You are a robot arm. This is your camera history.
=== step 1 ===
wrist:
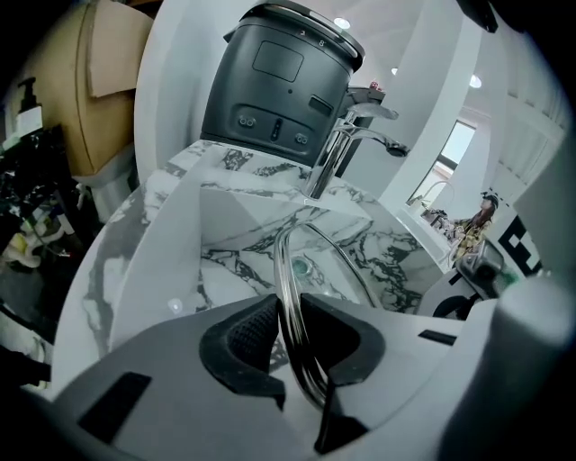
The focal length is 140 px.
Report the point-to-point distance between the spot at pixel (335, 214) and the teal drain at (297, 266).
14.1 centimeters
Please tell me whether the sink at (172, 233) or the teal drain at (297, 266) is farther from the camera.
The teal drain
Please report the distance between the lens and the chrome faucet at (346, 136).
18.8 centimeters
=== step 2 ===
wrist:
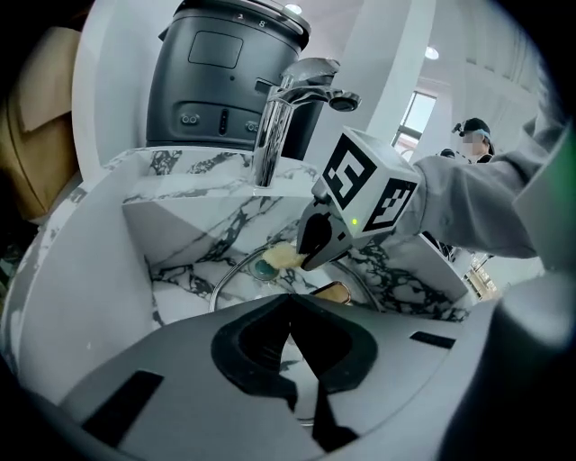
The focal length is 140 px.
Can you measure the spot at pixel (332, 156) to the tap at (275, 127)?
10.4 centimeters
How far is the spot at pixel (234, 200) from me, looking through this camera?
18.2 centimeters
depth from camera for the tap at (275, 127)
16.7 centimeters
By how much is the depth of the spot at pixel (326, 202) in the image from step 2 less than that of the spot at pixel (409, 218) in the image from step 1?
37.5 centimeters
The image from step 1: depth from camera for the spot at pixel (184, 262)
12.9 centimeters
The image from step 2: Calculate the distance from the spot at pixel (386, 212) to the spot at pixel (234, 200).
18.1 centimeters
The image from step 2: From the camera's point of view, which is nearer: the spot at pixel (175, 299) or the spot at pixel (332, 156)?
The spot at pixel (332, 156)
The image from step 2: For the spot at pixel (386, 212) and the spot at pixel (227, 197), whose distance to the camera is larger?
The spot at pixel (227, 197)
